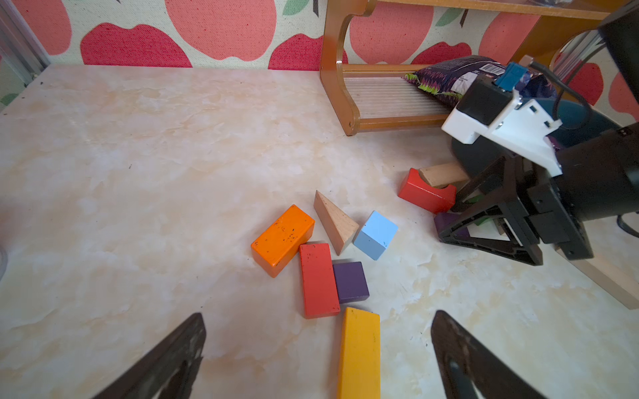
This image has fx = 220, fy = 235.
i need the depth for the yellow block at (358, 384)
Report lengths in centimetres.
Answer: 16.1 centimetres
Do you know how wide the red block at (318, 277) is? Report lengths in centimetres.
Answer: 2.9 centimetres
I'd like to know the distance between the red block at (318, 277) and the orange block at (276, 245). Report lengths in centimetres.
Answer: 4.7 centimetres
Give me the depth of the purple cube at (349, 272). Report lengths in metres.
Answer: 0.210 metres
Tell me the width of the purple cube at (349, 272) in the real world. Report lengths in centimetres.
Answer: 2.8 centimetres
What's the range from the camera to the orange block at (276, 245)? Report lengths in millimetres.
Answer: 201 millimetres
